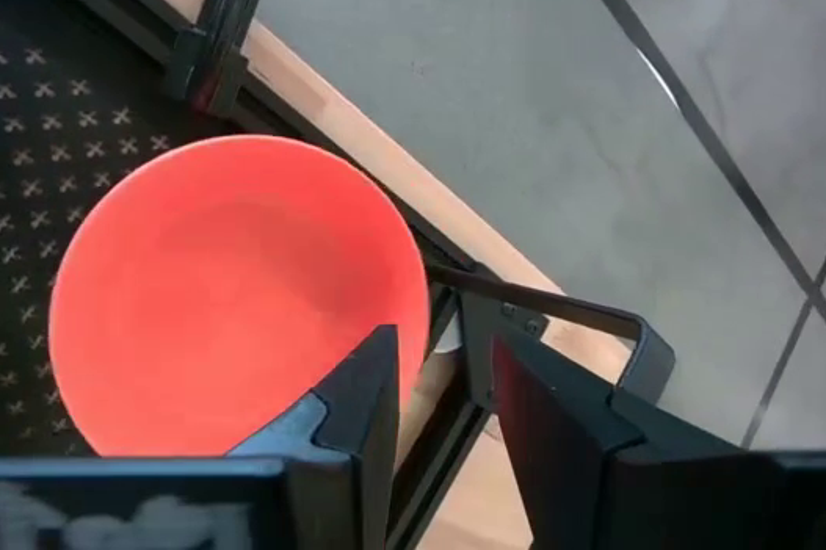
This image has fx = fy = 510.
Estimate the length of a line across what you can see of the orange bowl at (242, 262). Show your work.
Real span ≈ 12.1 cm
Edge pixels: (50, 345), (413, 238)
Apparent span = √((413 − 50)² + (345 − 238)²) = 378 px
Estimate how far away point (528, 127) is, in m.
1.351
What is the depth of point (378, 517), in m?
0.079
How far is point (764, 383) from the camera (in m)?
2.067
